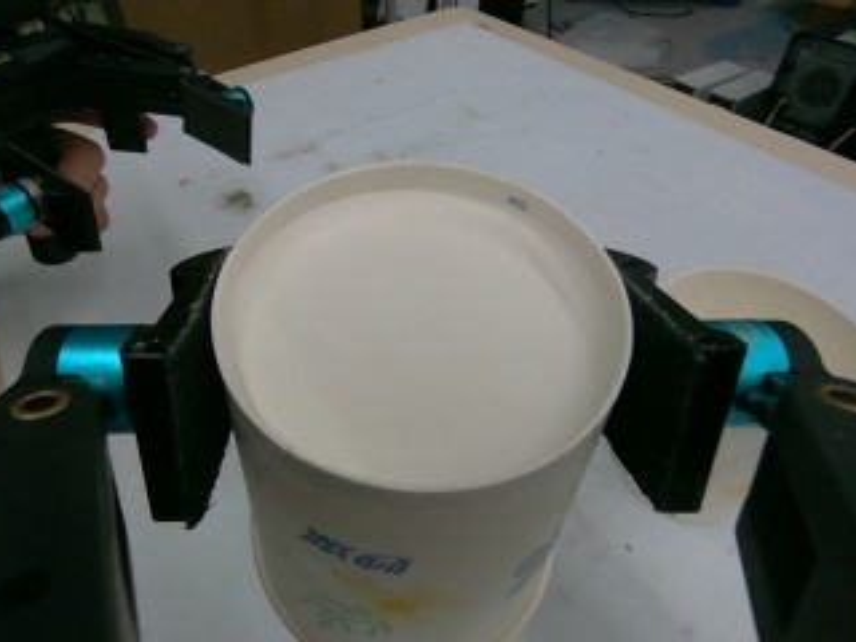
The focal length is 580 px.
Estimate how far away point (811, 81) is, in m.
1.28
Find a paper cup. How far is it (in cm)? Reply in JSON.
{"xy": [421, 327], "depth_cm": 8.3}
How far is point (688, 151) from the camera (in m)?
0.42
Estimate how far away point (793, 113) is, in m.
1.34
